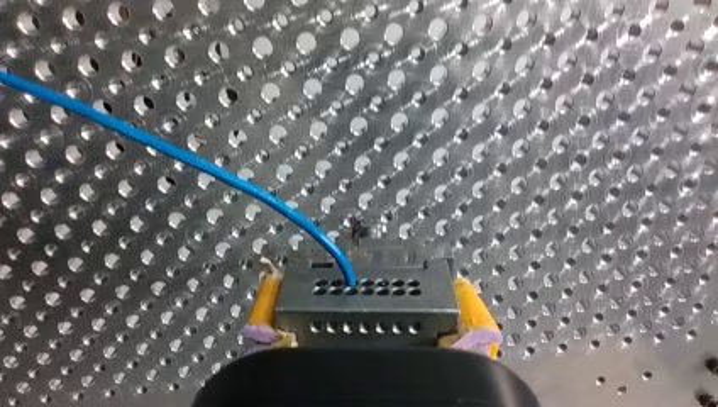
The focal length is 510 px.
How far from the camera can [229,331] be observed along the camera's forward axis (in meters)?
0.301

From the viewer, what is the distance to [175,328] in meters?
0.298

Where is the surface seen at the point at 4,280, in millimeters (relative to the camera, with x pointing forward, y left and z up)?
(281, 197, -35)

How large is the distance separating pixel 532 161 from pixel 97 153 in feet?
0.716

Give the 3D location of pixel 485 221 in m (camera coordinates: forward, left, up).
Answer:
(0.276, -0.067, -0.002)

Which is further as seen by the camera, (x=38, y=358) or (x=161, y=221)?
(x=38, y=358)

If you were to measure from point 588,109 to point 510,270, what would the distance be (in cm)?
9.5

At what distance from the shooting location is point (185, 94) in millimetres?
244

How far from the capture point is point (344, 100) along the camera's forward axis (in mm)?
246

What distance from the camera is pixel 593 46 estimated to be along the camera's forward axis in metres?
0.238

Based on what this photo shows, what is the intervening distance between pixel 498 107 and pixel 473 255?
84mm

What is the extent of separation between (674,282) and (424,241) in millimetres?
150

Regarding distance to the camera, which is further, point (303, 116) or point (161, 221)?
point (161, 221)

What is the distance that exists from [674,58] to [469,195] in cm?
11.4

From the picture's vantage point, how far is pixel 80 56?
233 millimetres

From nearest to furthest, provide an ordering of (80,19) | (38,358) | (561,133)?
(80,19), (561,133), (38,358)

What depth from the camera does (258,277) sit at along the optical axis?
286 millimetres

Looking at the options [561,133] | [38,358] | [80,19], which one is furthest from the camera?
[38,358]

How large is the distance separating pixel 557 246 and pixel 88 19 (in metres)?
0.259

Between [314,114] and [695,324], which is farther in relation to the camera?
[695,324]

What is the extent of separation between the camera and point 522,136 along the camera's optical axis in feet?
0.839

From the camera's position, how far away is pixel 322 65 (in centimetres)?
23.8

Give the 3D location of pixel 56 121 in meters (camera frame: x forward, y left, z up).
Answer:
(0.245, 0.146, 0.046)
